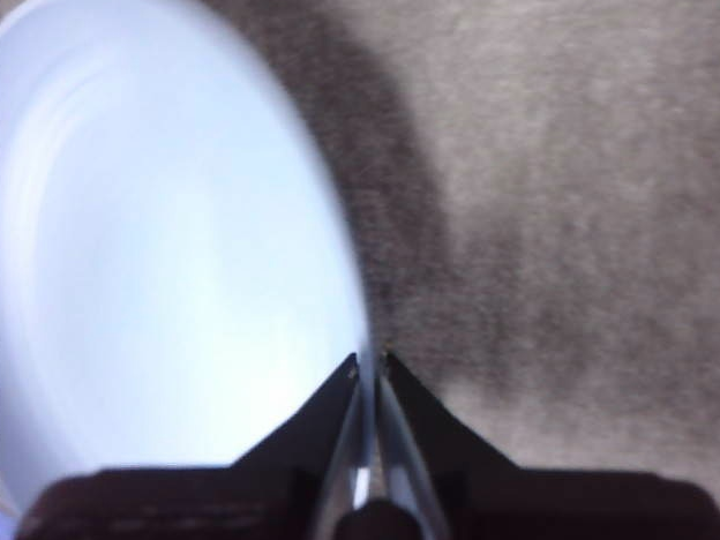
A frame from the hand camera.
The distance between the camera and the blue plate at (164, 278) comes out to 16.9cm.
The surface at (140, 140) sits 16.5cm from the camera.
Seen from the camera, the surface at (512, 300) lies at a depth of 12.3cm.
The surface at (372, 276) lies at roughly 14.2cm from the camera.
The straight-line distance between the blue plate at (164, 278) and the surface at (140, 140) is 4.4cm.
